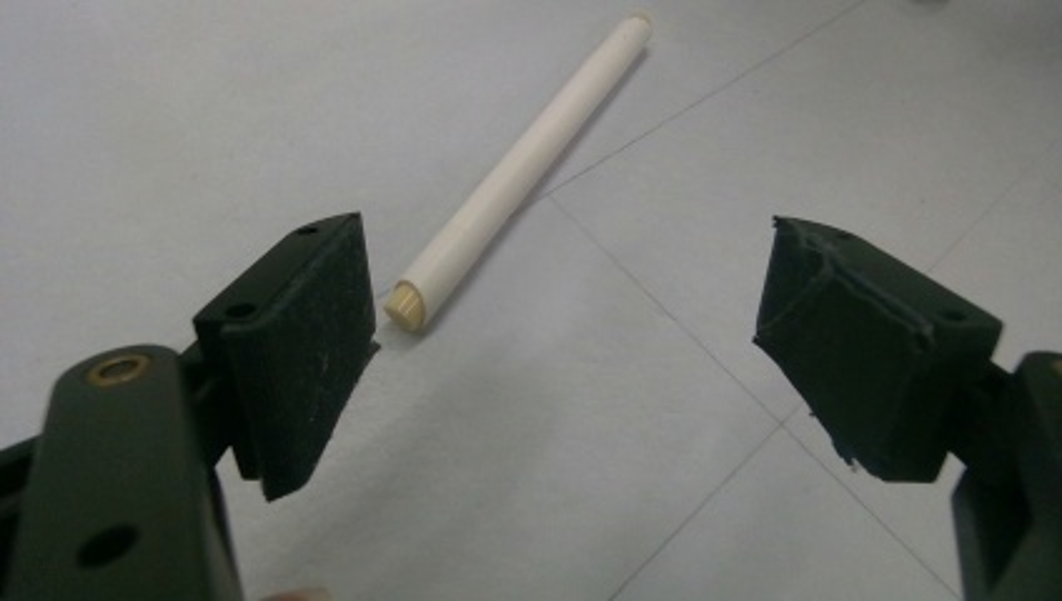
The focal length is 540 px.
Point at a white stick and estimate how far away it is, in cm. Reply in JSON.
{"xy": [432, 276], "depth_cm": 14.1}
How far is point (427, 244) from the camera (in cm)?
15.8
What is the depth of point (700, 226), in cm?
16.7
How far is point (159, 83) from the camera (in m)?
0.18
